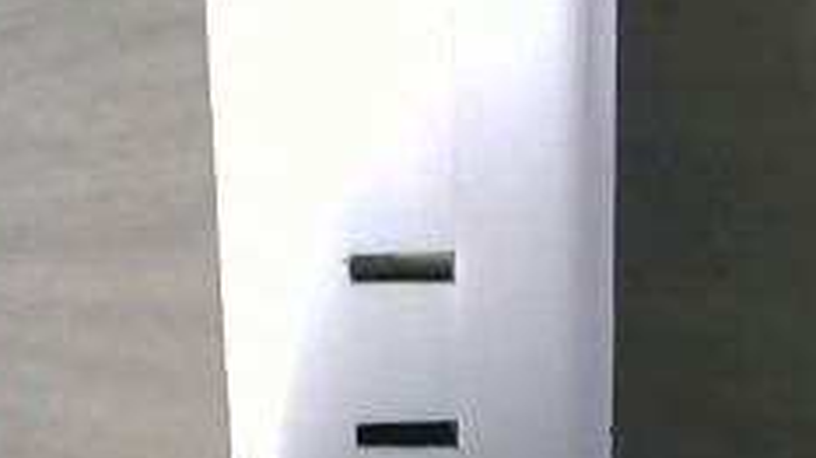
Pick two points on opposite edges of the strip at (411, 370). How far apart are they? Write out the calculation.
Real span ≈ 3.1 cm
Edge pixels: (225, 370), (614, 370)
Apparent span = 614 - 225 = 389 px
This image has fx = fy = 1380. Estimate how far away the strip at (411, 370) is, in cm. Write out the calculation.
Distance from the camera = focal length · real span / apparent span = 1380 · 3.1 / 389 = 11.0 cm
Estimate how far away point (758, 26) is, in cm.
14.8
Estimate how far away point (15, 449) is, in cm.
29.1
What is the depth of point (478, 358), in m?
0.106
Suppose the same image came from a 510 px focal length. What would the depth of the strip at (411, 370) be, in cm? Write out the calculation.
Distance from the camera = focal length · real span / apparent span = 510 · 3.1 / 389 = 4.1 cm
